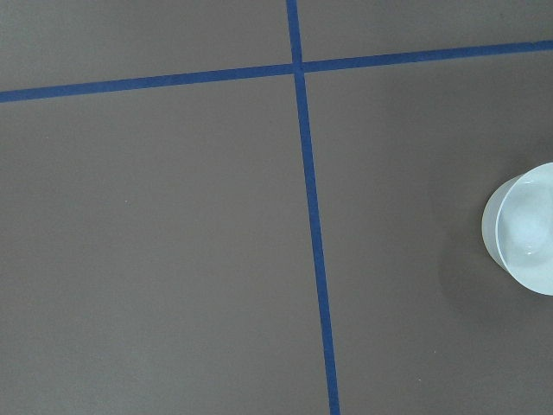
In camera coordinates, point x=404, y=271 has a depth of 0.395 m.
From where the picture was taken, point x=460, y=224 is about 0.396 m away.
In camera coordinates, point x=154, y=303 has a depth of 0.384 m.
